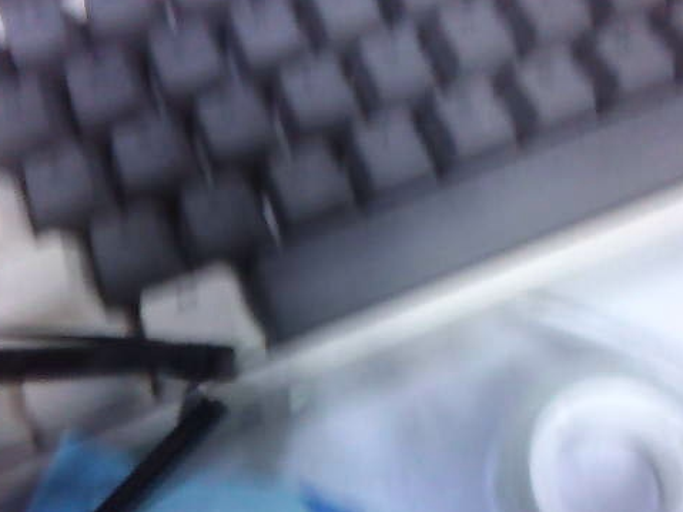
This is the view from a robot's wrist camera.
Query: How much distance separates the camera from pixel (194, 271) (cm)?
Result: About 13.2 cm from the camera.
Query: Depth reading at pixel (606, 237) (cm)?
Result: It's about 13.6 cm away.
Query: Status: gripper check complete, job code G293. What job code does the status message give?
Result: G293
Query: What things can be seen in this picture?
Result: A keyboard with dark and light keys, two thin black gripper fingers, something blue at the bottom, and a whitish area with a round white shape.
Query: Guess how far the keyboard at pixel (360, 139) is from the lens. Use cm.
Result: 13.6 cm, roughly.
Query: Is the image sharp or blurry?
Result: It is quite blurry, so no lettering on the keys can be read.
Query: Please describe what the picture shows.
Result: A blurry close-up shows a tilted keyboard with dark and light keys, black gripper fingers at the lower left, and a pale area with a round white shape at the lower right.
